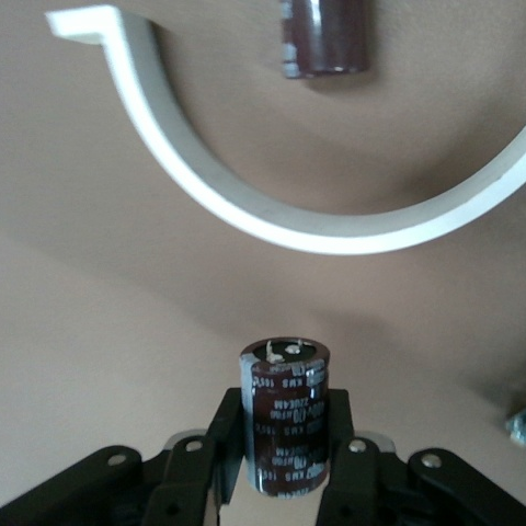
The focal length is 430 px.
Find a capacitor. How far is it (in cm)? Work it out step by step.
Pixel: (284, 416)
Endpoints: (284, 338), (284, 498)
Size in the image = 498 − 338 = 160 px
True size ≈ 5.2 cm
Depth = focal length × true size ÷ size in the image = 430 × 5.2 ÷ 160 = 14.0 cm
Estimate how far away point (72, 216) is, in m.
0.205
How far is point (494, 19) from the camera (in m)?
0.136
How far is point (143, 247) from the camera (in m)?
0.203
